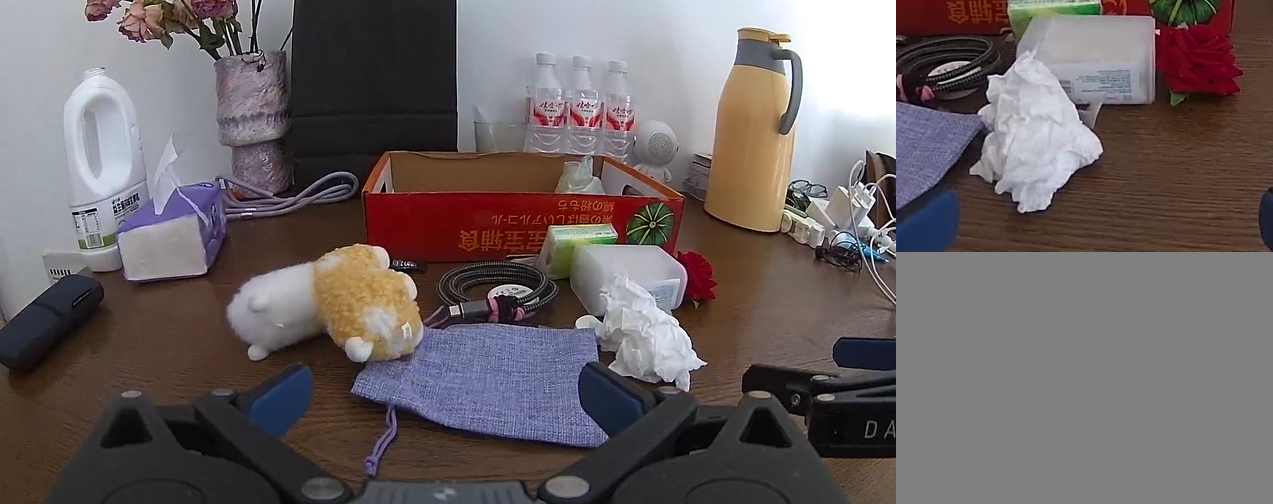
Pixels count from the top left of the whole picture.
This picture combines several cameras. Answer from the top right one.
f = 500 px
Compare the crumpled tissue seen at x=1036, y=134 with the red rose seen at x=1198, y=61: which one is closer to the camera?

Closer: the crumpled tissue

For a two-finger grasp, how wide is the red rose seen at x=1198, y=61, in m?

About 0.051 metres across.

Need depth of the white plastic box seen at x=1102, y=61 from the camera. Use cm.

The white plastic box seen at x=1102, y=61 sits about 29.0 centimetres away.

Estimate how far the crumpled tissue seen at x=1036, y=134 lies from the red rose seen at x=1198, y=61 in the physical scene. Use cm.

Around 11.3 centimetres, point to point.

